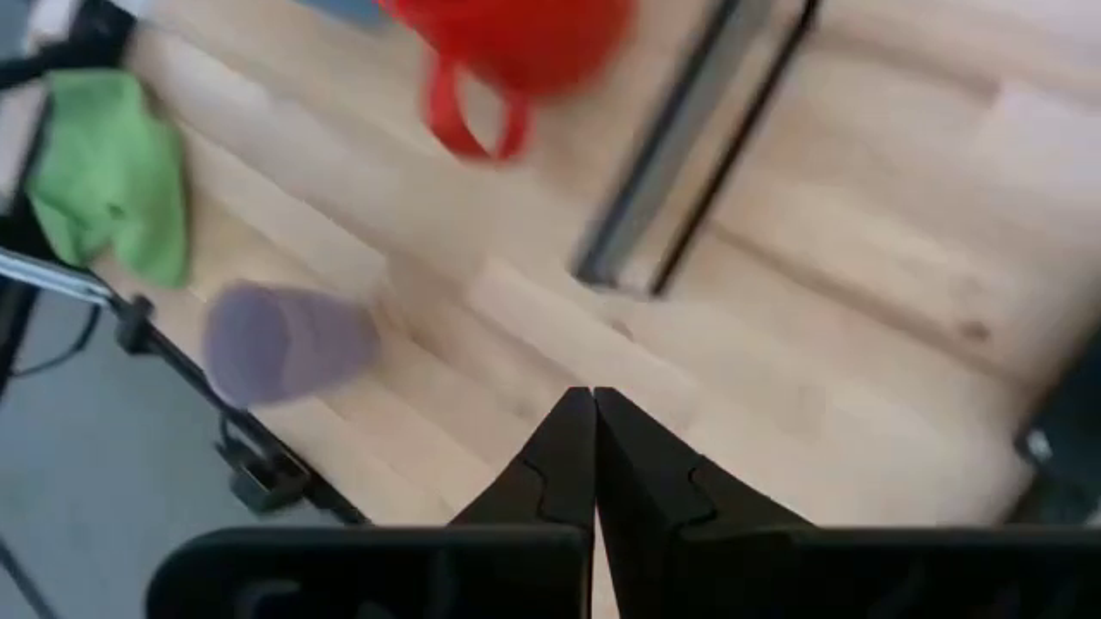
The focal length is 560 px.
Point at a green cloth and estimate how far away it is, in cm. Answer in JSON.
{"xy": [105, 191], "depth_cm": 50.0}
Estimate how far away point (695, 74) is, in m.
0.205
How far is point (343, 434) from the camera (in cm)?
46.8
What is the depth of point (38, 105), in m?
0.598
